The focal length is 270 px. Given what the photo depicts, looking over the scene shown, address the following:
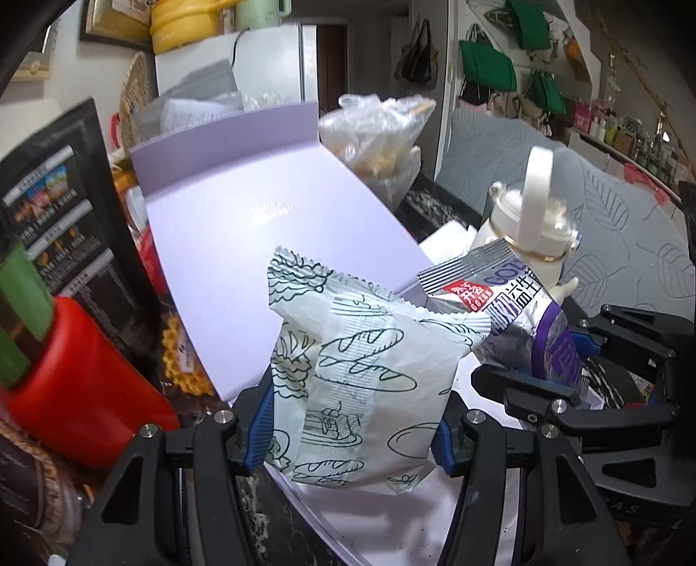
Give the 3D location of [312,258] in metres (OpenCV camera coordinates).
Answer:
(-0.029, -0.030, 0.221)

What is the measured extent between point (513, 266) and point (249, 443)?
0.128 meters

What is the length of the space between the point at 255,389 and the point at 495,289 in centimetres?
10.4

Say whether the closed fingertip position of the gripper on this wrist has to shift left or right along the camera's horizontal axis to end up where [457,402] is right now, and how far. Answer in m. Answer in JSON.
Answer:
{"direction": "right", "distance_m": 0.040}

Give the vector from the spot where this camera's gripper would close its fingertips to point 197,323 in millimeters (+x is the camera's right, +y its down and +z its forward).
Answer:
(-109, -13, 42)

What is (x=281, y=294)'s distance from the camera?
9.0cm

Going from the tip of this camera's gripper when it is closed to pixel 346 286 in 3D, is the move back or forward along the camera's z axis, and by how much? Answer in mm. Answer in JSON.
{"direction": "back", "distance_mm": 38}

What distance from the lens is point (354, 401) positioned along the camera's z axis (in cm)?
7.5

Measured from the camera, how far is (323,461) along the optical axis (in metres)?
0.079

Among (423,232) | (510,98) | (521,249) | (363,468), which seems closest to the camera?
(363,468)

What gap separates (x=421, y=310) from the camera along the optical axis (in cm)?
9.6

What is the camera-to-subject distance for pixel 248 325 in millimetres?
183

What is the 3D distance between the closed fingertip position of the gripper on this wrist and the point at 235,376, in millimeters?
86

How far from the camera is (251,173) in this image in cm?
24.7

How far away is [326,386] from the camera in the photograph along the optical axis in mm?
76

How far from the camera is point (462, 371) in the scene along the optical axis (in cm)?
23.4

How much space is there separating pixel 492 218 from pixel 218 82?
0.428 meters

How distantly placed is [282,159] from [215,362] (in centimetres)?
22.4

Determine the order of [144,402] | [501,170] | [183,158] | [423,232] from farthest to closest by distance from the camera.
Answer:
1. [501,170]
2. [423,232]
3. [183,158]
4. [144,402]

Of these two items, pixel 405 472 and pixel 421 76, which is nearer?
pixel 405 472

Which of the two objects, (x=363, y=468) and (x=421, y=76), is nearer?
(x=363, y=468)

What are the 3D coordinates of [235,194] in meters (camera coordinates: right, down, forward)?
(-0.108, -0.096, 0.230)

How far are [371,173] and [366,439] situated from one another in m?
0.341

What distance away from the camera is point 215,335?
0.173 m

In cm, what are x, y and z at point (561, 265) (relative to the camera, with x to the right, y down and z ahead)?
(19.1, -2.6, 18.0)

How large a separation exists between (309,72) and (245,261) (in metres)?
0.791

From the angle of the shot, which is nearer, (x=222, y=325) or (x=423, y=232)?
(x=222, y=325)
